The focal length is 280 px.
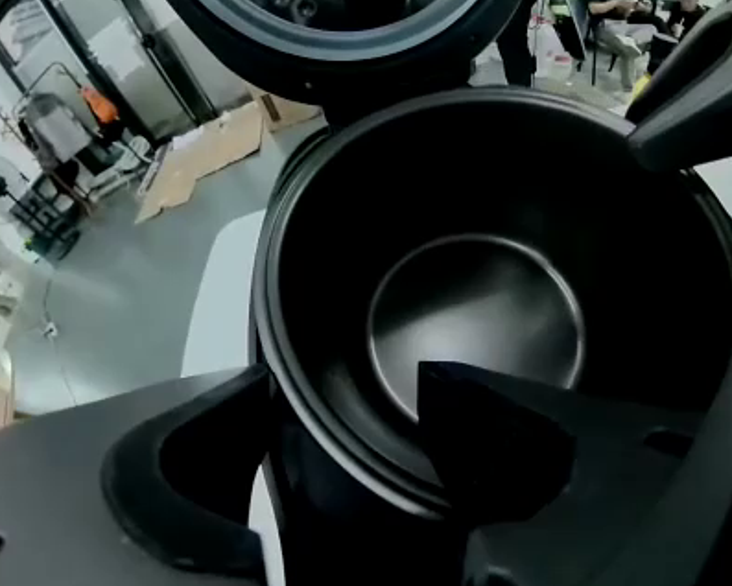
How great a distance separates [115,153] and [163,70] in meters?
1.174

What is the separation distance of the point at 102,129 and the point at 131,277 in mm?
1620

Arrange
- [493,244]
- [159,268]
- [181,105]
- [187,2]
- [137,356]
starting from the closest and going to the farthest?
1. [187,2]
2. [493,244]
3. [137,356]
4. [159,268]
5. [181,105]

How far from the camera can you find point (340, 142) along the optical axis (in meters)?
0.154

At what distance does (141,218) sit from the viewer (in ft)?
6.167

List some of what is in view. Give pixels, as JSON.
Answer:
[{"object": "pot", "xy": [489, 295]}]

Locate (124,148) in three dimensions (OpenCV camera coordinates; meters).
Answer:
(-2.530, -1.386, 2.016)

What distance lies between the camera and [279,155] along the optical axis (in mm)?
1797

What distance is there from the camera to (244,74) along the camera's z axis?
13.4 centimetres

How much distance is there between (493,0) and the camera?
0.123m

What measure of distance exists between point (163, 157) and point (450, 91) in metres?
3.327

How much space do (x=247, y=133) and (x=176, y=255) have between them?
4.206 ft

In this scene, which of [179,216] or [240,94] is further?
[240,94]

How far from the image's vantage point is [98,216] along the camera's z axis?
83.94 inches

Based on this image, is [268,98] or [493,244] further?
[268,98]

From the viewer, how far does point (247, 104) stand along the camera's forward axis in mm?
2360

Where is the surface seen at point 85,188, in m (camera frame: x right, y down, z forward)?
(-3.295, -1.039, 2.190)

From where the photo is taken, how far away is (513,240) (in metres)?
0.244
